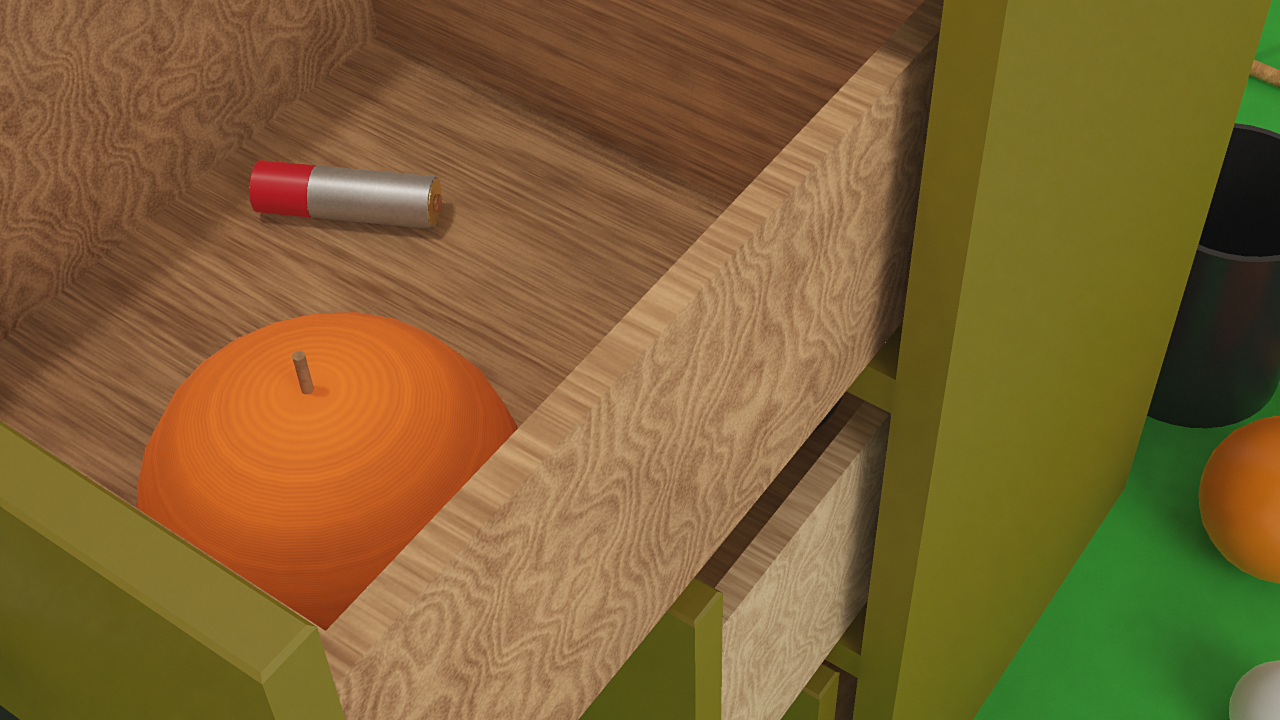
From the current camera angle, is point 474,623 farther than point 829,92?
No

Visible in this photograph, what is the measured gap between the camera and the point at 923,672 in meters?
0.568

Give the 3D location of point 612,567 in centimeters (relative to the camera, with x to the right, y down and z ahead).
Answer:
(-0.6, 4.3, 36.3)

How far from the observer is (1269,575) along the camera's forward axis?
706mm

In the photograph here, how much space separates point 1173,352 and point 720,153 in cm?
35.0

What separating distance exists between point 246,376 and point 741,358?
10.2 centimetres

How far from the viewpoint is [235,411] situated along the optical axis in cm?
34.4

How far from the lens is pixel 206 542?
338 mm

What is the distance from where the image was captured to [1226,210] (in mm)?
790

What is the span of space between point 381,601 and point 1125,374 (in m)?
0.412

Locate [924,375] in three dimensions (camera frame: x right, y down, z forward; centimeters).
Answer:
(7.0, 0.4, 43.6)

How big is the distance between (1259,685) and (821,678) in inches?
7.95

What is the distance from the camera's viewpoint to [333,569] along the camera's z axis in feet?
1.097

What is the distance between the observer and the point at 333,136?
506 mm

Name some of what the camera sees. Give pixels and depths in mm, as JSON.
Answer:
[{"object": "battery", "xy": [345, 194], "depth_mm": 473}]

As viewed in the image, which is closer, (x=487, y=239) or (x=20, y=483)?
(x=20, y=483)

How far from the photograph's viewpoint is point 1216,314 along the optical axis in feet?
2.390
